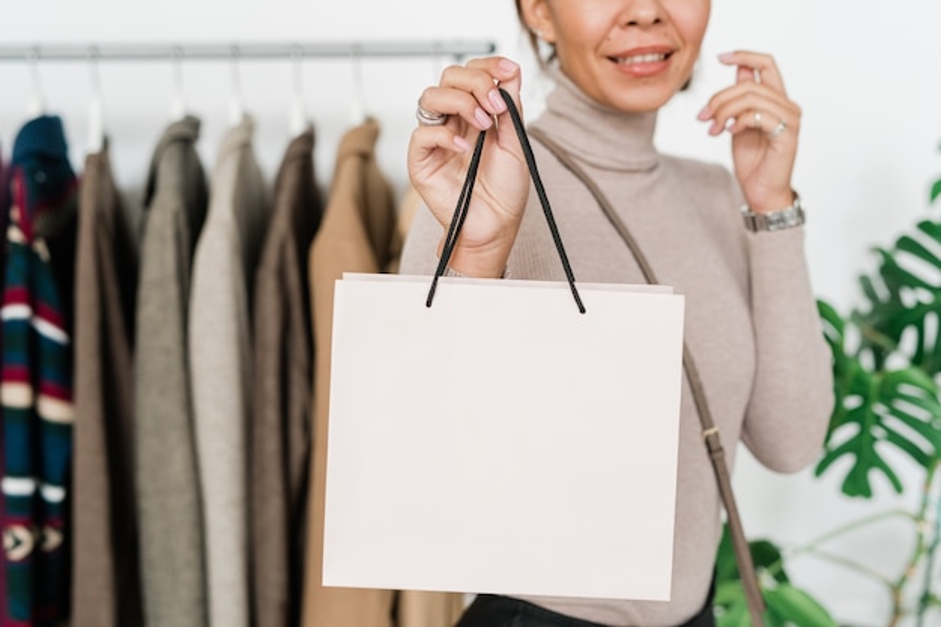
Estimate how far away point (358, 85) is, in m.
1.255
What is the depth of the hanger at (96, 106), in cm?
118.8
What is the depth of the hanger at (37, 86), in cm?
119.6
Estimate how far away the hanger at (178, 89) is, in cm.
121.7
